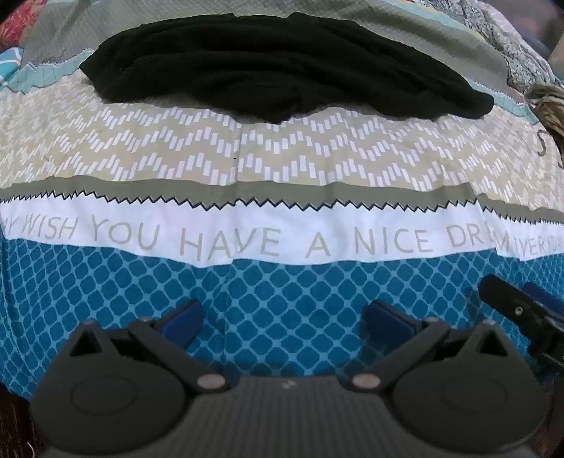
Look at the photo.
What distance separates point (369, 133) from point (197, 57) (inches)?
Somewhere around 7.3in.

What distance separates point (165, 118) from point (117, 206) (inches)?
Somewhere around 4.0in.

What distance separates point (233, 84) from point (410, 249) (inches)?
Somewhere around 8.1in.

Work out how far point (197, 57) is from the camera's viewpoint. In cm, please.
It's about 20.1cm away.

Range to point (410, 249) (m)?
Point (410, 249) sits about 0.165m away.

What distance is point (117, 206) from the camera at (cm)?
Around 15.5cm.

